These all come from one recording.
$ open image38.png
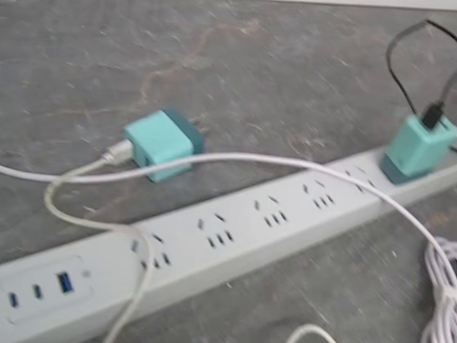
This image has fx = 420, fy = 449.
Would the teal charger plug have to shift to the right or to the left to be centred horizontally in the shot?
left
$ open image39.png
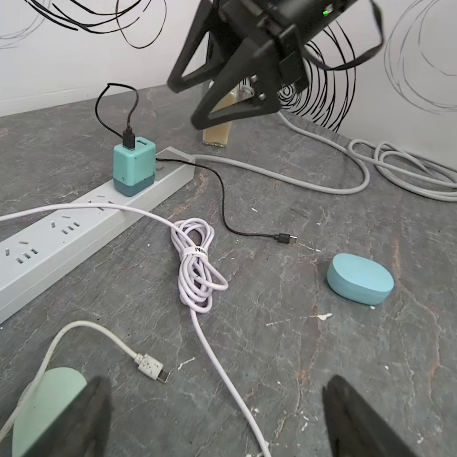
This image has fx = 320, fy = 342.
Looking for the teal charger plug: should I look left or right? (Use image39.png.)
left
